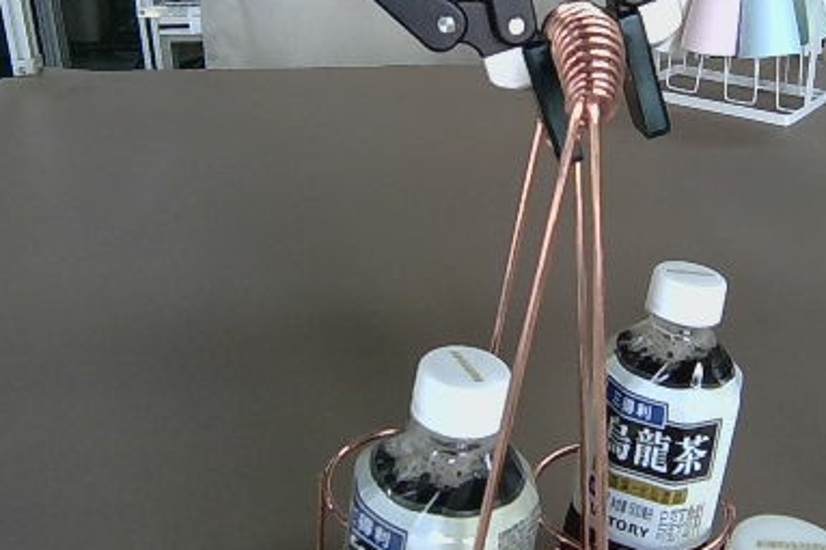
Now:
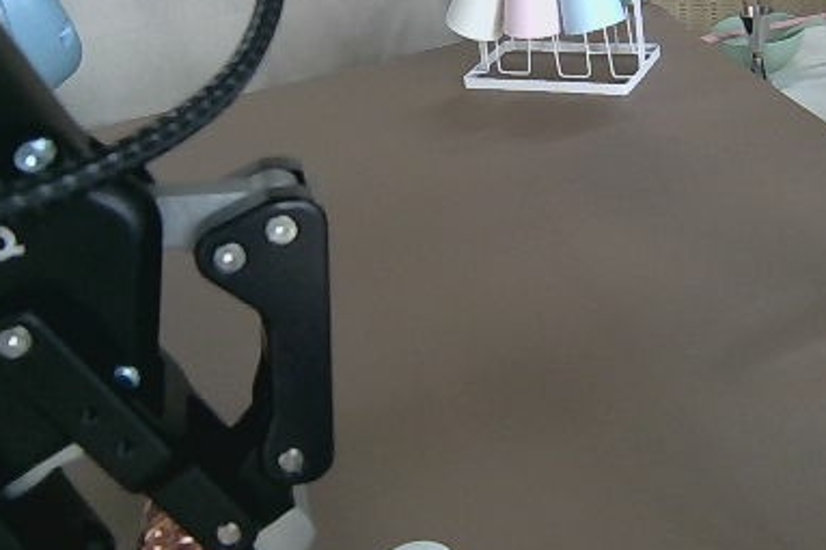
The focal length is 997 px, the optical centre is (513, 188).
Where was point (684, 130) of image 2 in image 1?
out of view
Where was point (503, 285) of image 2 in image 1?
[642, 245]
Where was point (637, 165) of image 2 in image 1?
[788, 179]
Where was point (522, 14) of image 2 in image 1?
[704, 29]
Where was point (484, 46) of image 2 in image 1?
[657, 61]
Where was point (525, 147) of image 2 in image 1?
[681, 148]
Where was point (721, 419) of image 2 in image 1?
out of view
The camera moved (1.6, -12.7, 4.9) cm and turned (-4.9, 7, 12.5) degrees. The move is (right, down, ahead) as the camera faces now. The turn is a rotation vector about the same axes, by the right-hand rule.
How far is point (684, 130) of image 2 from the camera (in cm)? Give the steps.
In image 1: out of view, so can't triangulate
Estimated depth ≈ 110.1 cm
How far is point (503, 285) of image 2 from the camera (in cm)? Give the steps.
In image 1: (642, 245)
Lens distortion: small
Without the rotation = (642, 245) rotated by (4.9, -7, -12.5) degrees = (520, 144)
Disparity in y = 144 - 285 = -141 px
Pixels from centre = 144 - 188 = -44 px
Depth = (focal length · move down - pixels from centre · move ahead) / disparity = (997 · (-12.7) - (-44) · 4.9) / (-141) = (-12661.9 - (-215.6)) / (-141) = -12446.3 / (-141) = 88.3 cm
